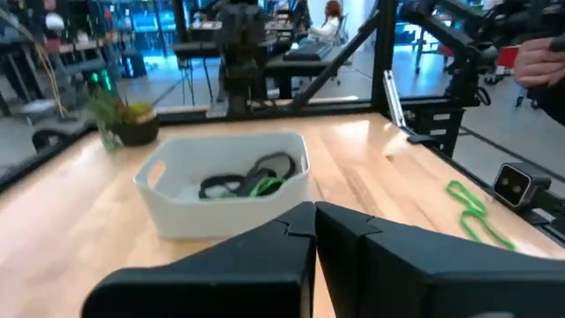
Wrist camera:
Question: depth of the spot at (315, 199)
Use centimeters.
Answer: 40.0

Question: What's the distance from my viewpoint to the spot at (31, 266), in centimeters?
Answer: 30.8

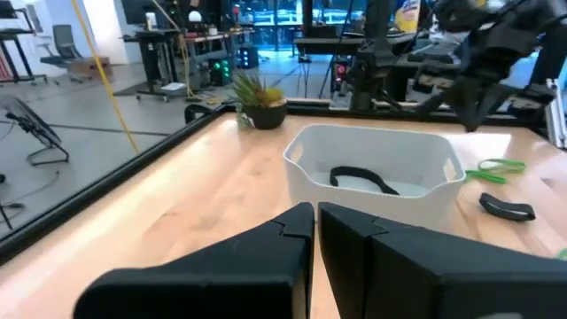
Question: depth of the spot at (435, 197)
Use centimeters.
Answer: 28.8

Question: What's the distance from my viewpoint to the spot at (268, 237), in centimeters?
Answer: 6.9

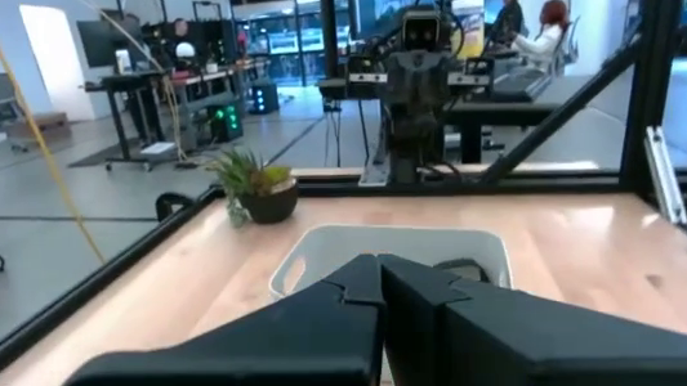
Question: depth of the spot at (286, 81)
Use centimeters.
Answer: 456.7

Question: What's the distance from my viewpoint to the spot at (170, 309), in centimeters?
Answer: 46.2

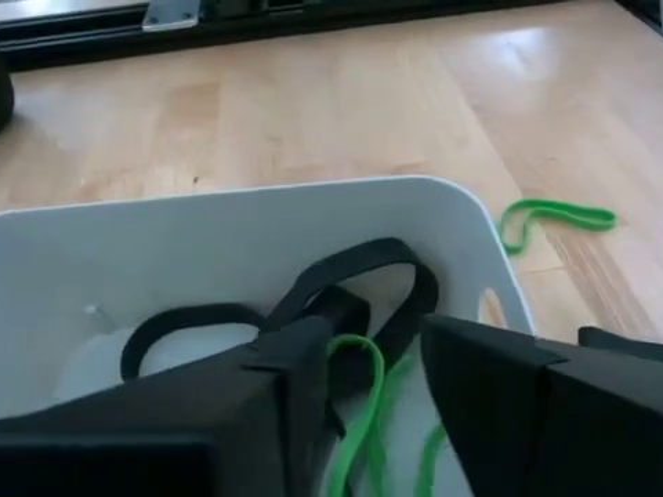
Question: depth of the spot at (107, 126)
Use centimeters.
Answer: 34.2

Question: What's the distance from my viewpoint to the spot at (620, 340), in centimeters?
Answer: 18.9

